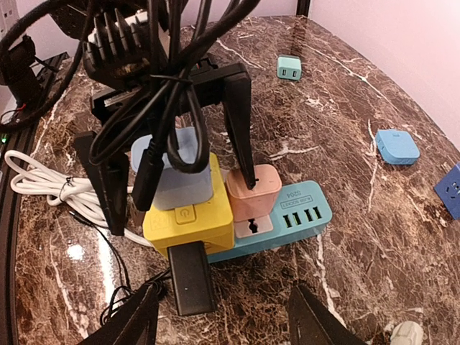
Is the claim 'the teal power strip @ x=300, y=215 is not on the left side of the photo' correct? yes
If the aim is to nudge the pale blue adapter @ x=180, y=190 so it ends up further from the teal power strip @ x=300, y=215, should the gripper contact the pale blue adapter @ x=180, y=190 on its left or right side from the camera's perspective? right
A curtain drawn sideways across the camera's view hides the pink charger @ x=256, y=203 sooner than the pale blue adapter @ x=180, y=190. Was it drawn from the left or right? right
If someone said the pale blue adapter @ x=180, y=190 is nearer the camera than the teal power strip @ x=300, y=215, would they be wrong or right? right
